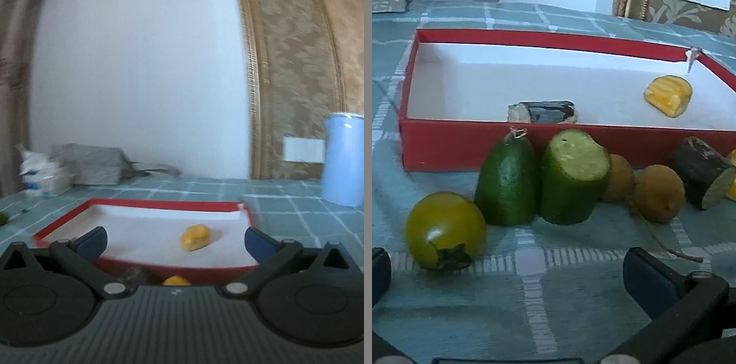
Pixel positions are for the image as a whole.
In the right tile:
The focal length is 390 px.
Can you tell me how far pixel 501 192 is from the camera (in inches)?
7.16

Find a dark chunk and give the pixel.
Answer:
(541, 112)

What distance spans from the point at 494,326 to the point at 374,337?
0.268 feet

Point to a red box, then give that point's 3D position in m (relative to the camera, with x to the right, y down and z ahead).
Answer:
(449, 150), at (-0.058, -0.018, 0.209)

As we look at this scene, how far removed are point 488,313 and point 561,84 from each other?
9.81 inches

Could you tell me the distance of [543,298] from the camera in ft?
0.52

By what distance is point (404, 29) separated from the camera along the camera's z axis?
0.43 metres

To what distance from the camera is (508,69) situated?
35.8 cm

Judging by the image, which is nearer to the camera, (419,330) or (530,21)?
(419,330)

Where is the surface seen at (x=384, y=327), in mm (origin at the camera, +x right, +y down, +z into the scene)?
(-64, 57, 131)

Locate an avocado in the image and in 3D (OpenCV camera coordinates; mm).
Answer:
(506, 180), at (-22, -1, 181)

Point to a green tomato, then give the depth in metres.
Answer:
(445, 230), 0.147 metres

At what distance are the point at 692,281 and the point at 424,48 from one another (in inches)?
12.86

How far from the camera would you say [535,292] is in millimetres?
161

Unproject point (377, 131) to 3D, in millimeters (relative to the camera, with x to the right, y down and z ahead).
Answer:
(-119, -34, 241)

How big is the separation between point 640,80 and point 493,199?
268 mm

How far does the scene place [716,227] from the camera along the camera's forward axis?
22.0cm

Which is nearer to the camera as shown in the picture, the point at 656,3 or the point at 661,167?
the point at 661,167

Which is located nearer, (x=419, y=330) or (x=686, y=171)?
(x=419, y=330)

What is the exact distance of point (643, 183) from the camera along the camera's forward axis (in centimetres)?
20.9

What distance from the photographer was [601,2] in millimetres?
813
